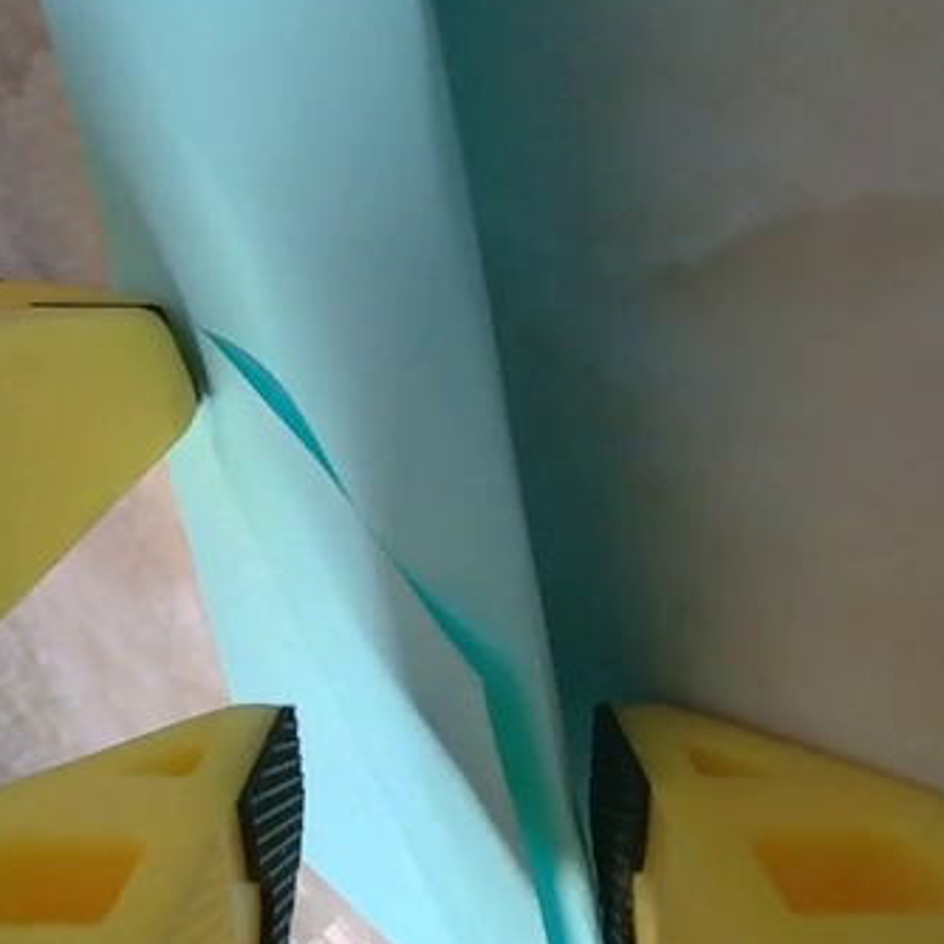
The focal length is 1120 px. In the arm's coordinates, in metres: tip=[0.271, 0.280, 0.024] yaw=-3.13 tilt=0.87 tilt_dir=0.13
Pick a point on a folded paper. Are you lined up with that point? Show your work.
Folded paper: pixel (244, 72)
Where the gripper would land if lowered vertically: (513, 710)
Offset right in the picture ≈ -0.037 m
Offset up in the picture ≈ 0.048 m
Picture right, in the arm's axes = (cos(yaw), sin(yaw)) = (cos(-3.13), sin(-3.13)) = (-1.000, -0.012)
Picture up, in the arm's axes = (-sin(yaw), cos(yaw)) = (0.012, -1.000)
Move = offset right × picture right + offset up × picture up = -0.037 × (-1.000, -0.012) + 0.048 × (0.012, -1.000) = (0.038, -0.048) m
Goal = tip + move = (0.271, 0.280) + (0.038, -0.048) = (0.309, 0.232) m
Distance to move = √(0.038² + (-0.048)²) = 0.061 m
Lined up (within 0.02 m)? 0.061 ≥ 0.02, so no
